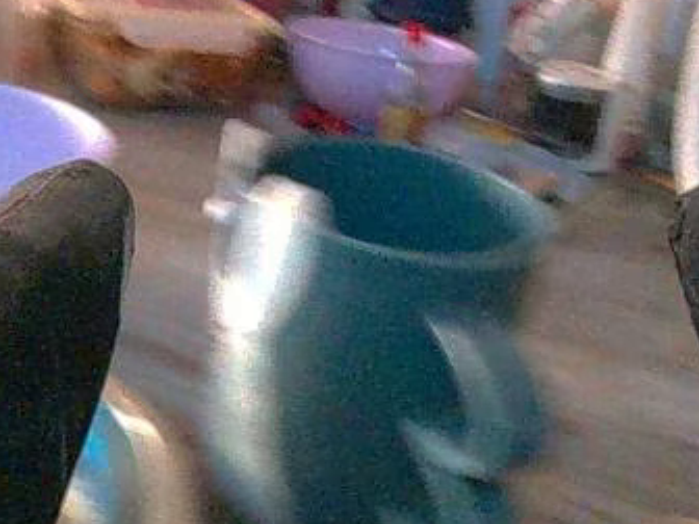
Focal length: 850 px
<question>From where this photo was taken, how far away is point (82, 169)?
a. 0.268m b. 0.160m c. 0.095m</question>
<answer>c</answer>
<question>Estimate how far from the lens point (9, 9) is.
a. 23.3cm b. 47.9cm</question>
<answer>b</answer>
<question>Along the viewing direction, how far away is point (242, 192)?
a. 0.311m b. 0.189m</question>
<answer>b</answer>
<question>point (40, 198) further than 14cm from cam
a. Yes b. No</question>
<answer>b</answer>
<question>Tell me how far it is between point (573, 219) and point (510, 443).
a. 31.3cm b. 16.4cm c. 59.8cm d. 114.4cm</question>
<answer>a</answer>
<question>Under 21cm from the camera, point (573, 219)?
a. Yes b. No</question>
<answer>b</answer>
